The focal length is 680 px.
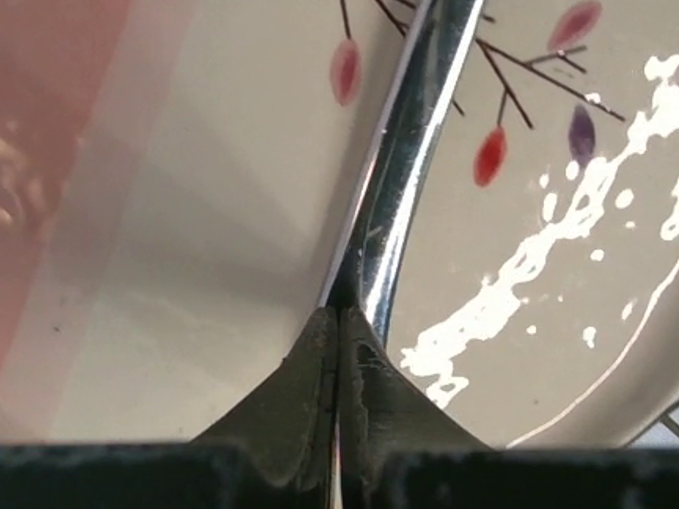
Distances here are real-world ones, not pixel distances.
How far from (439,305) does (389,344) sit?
1.6 centimetres

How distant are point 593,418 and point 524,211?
0.062 m

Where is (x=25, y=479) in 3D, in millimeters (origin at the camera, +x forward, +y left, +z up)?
(33, 15, -11)

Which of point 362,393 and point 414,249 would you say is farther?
point 414,249

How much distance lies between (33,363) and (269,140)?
3.06 inches

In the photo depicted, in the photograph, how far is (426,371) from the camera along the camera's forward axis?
16.8cm

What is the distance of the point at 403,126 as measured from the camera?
0.140 m

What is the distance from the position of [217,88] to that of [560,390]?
11.3 centimetres

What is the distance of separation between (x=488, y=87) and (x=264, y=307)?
70 millimetres

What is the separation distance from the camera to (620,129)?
0.146m

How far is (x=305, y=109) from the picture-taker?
140mm

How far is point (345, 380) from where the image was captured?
101mm

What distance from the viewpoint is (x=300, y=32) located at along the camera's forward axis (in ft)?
0.437

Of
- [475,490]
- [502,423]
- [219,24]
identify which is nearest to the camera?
[475,490]

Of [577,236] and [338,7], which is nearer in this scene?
[338,7]

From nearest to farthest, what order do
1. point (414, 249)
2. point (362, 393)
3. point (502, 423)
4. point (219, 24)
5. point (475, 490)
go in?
point (475, 490), point (362, 393), point (219, 24), point (414, 249), point (502, 423)

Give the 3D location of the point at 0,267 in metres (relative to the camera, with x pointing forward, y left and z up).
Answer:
(0.149, 0.075, -0.003)

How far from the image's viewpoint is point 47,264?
15.0 cm

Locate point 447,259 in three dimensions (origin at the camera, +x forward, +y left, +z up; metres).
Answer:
(0.156, -0.025, -0.001)

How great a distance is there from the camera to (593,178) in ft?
0.492

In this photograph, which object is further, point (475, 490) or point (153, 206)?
point (153, 206)

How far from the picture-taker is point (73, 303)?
154 millimetres

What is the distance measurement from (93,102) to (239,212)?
3.7cm
